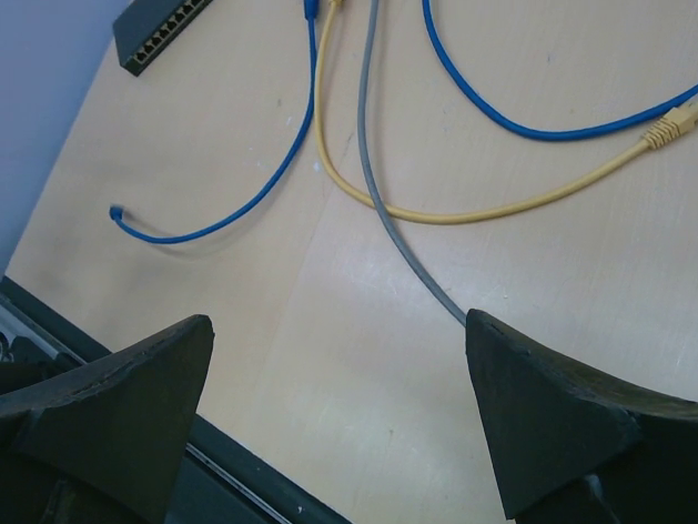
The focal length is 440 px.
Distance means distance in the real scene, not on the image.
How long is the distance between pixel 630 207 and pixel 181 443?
25.7 cm

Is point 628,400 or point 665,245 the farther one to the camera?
point 665,245

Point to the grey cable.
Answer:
[380,204]

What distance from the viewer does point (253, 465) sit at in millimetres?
328

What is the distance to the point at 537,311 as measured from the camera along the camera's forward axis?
25.7 centimetres

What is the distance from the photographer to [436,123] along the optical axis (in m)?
0.330

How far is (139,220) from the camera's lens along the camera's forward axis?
0.494 metres

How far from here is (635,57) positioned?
27.1 centimetres

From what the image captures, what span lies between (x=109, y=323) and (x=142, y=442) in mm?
426

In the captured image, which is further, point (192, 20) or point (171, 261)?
point (192, 20)

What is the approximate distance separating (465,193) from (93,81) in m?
0.636

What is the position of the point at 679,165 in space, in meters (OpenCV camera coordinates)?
(0.185, -0.054, 0.241)

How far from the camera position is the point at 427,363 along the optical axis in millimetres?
281

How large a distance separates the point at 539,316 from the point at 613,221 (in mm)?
69

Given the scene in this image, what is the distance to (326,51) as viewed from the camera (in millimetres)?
418

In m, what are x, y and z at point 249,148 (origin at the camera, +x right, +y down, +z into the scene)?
(-0.098, -0.112, 0.433)

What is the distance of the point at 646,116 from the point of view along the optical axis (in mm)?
254
